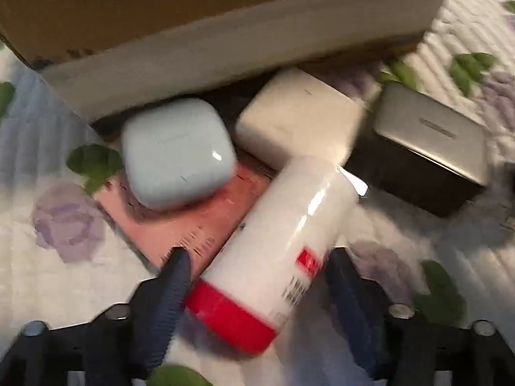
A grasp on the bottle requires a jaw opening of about 3 cm.
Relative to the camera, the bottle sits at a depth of 9 cm.
